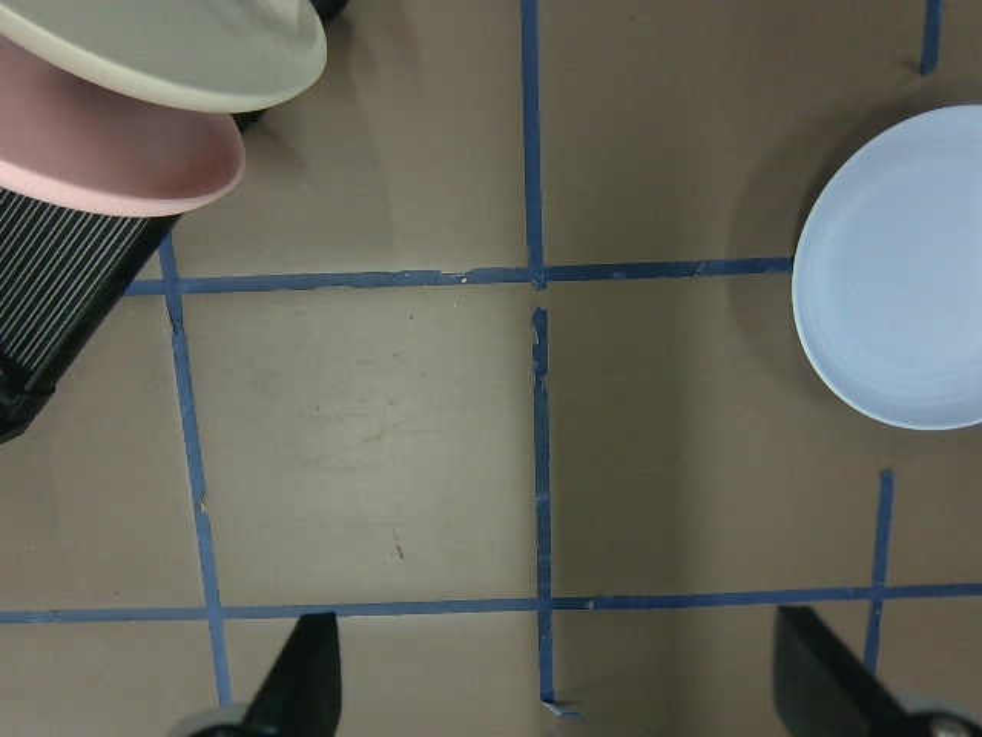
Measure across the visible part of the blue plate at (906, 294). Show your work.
Actual span ≈ 18.3 cm
Opposite edges: (886, 131), (886, 423)
Span in pixels = 423 - 131 = 292 px
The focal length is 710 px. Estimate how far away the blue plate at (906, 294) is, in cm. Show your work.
Depth = focal length × actual span / span in pixels = 710 × 18.3 / 292 = 44.5 cm
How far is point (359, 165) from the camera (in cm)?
45.1
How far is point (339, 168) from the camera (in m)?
0.452
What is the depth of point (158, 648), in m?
0.528
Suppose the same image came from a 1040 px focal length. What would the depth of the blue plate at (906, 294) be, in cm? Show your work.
Depth = focal length × actual span / span in pixels = 1040 × 18.3 / 292 = 65.2 cm
